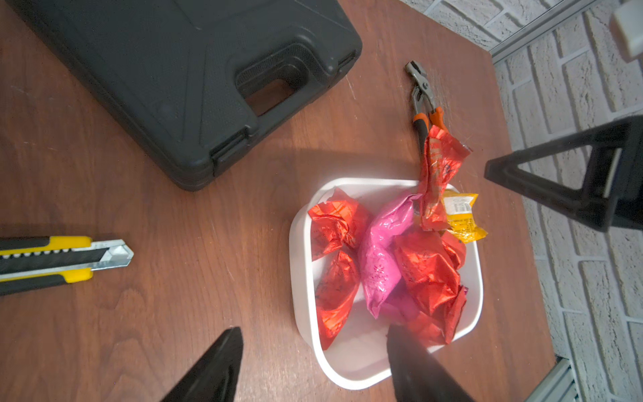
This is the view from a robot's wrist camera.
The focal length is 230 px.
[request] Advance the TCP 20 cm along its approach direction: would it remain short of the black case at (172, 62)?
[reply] no
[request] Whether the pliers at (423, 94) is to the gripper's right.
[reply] yes
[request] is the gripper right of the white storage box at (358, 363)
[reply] no
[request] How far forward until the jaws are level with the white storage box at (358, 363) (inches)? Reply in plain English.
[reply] Projected onto the approach axis, the distance from the fingertips to the white storage box at (358, 363) comes to 2.3 in.
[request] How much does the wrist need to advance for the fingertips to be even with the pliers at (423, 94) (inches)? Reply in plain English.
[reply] Counting only the direction the gripper points, the pliers at (423, 94) is ahead of the jaw tips by 14.7 in.
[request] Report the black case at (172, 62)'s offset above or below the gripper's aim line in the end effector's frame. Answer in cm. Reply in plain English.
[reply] The gripper's vertical error to the black case at (172, 62), expressed in its own frame, is 10.1 cm up.
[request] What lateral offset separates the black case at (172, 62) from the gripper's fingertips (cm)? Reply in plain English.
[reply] The side-to-side move that centers the gripper on the black case at (172, 62) is 9.8 cm to the left.
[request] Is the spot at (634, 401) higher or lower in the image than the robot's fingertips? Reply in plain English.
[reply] In the image, the spot at (634, 401) appears lower than the robot's fingertips.
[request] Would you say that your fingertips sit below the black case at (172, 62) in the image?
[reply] Yes.
